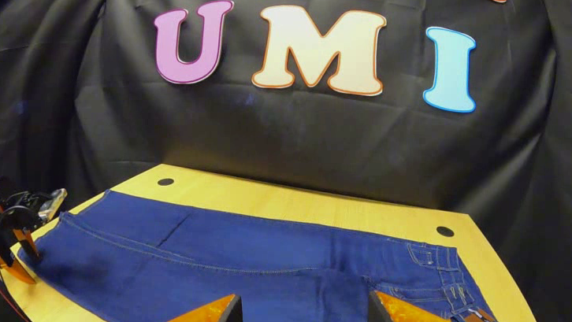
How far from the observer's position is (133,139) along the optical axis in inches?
27.66

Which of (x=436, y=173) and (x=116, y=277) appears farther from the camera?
(x=436, y=173)

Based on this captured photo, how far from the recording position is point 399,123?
57.3cm

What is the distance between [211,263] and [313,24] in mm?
634

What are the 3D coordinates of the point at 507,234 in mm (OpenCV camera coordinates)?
(736, 253, 563)

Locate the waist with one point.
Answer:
[451, 277]

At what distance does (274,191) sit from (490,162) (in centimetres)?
62.3

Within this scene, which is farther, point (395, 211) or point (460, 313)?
point (395, 211)

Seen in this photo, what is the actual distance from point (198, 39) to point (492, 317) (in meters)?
0.94

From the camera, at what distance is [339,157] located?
0.62 meters

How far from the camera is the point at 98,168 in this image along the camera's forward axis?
0.74 metres

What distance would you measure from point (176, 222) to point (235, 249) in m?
0.15

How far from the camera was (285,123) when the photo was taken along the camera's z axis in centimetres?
62.5

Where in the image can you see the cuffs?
(53, 237)

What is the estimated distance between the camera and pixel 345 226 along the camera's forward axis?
50.1 cm

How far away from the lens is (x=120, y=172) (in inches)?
29.16

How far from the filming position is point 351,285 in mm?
328

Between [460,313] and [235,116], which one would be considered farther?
[235,116]

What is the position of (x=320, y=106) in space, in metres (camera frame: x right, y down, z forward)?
(0.081, -0.152, 0.598)
